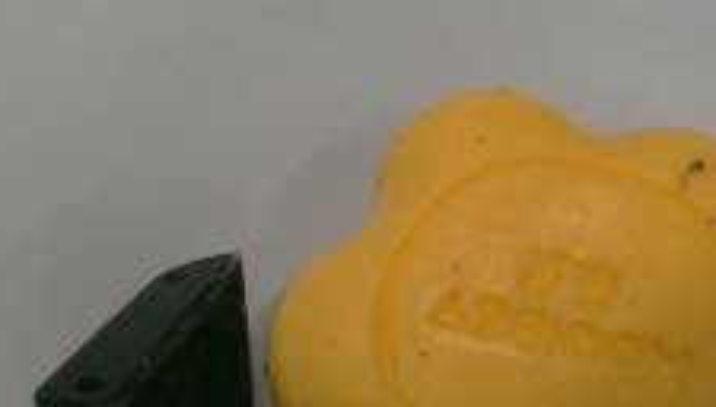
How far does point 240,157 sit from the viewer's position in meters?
0.12

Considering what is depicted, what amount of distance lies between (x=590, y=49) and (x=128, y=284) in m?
0.09

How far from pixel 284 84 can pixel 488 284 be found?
0.07 m

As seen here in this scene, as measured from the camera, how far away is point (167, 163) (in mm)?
124

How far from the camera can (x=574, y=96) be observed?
0.393ft

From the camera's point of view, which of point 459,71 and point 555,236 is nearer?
point 555,236

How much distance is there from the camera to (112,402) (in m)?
0.06

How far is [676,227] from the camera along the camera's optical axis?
0.07 m

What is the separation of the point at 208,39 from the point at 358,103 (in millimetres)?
31

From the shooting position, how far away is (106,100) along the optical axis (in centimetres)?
13.1

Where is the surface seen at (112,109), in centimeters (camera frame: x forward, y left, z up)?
(13.0, 4.3, 1.7)

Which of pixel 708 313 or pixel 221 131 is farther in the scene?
pixel 221 131

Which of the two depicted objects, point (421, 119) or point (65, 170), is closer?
point (421, 119)

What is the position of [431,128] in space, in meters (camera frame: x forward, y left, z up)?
(0.087, -0.009, 0.009)

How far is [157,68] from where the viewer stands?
0.434ft

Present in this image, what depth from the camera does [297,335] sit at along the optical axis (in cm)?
7.7

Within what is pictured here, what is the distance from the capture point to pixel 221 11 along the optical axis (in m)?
0.14

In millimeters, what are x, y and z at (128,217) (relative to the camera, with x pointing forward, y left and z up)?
(121, 38, -3)

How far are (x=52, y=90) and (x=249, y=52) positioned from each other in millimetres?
36

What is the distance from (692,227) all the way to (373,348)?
0.04m

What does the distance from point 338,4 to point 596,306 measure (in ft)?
0.27
